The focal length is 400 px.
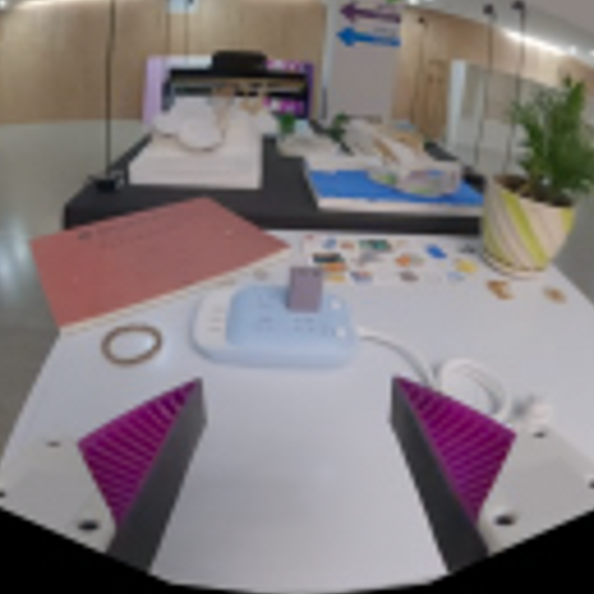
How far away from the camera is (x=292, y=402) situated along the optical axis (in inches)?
15.71

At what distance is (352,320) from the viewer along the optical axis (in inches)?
20.65

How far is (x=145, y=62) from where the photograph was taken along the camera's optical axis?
4.654 meters

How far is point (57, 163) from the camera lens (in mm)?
3531

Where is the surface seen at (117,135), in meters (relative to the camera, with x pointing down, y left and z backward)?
(-1.985, 2.325, -4.490)

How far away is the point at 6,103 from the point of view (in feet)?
15.125

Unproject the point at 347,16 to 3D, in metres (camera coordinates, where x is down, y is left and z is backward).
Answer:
(-2.416, -0.448, -2.865)

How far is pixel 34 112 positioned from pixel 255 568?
6.811 metres

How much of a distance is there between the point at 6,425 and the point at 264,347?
4.428 ft

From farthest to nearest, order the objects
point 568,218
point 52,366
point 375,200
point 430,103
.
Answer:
point 430,103, point 375,200, point 568,218, point 52,366

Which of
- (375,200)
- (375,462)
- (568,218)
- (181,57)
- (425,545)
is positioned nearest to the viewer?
(425,545)

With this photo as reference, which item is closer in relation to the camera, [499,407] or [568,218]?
[499,407]

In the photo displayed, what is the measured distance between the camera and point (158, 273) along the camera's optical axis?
55.1 centimetres

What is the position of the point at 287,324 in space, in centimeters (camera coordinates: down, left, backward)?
(3.1, 1.0, -44.6)

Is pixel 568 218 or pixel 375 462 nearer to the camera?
pixel 375 462

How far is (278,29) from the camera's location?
4.593 meters

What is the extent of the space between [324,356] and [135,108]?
5.851 metres

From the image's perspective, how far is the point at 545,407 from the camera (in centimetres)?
37.1

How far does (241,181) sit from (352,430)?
0.742m

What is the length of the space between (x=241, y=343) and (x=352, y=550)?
240 millimetres

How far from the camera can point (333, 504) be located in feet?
0.999

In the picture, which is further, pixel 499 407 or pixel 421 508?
pixel 499 407

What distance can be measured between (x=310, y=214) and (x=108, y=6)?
5655mm
